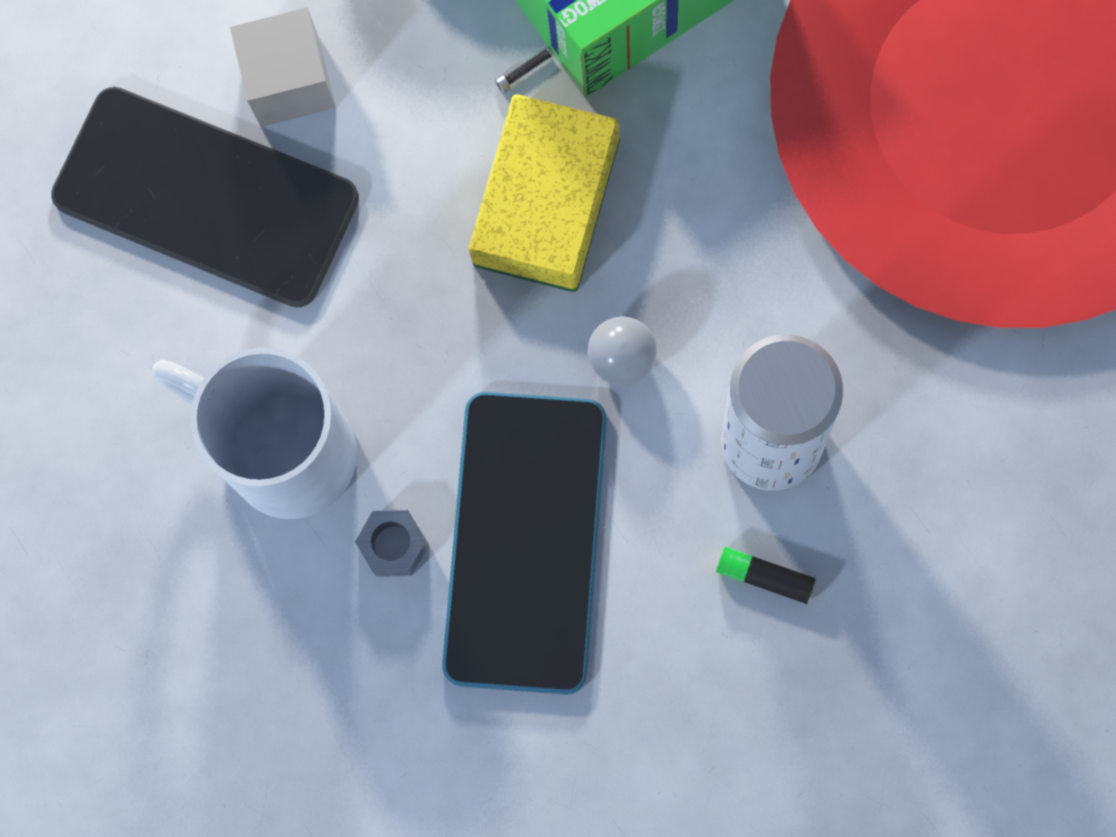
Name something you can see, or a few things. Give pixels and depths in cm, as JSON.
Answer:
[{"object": "can", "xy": [780, 411], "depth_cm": 105.7}, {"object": "sponge", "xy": [544, 192], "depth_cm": 119.1}]

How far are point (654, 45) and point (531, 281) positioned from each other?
0.14 metres

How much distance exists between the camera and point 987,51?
1225 mm

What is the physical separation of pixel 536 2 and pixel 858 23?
17.7 centimetres

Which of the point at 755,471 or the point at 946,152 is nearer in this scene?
the point at 755,471

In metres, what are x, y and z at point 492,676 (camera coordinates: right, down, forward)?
(-0.034, 0.132, 1.163)

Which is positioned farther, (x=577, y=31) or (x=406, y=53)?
(x=406, y=53)

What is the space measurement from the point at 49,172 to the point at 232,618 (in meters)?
0.27

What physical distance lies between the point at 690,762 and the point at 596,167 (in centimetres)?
31.2

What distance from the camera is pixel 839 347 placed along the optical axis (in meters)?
1.20

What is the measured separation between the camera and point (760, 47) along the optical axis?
1.23 metres

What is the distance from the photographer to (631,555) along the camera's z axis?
3.875 ft

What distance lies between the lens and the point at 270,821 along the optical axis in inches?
45.69

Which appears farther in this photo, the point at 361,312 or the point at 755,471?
the point at 361,312

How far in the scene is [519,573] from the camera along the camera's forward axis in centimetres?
117.3

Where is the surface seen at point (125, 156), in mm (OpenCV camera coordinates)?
(-234, -142, 1227)

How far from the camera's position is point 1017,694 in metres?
1.16

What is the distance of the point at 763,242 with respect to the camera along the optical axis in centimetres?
121.2
